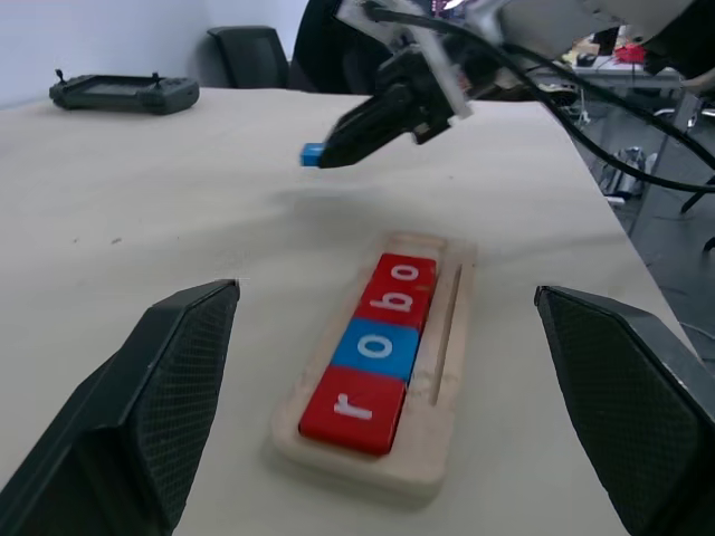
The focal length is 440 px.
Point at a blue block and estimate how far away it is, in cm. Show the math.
Location: (373, 346)
Edges: (341, 338), (415, 357)
Apparent size = sqrt((415 - 341)^2 + (357 - 338)^2) = 76 px
Physical size ≈ 3.0 cm
Distance = focal length * physical size / apparent size = 440 * 3.0 / 76 = 17.4 cm
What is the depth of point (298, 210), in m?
0.307
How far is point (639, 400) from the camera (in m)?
0.067
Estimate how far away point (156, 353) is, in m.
0.064
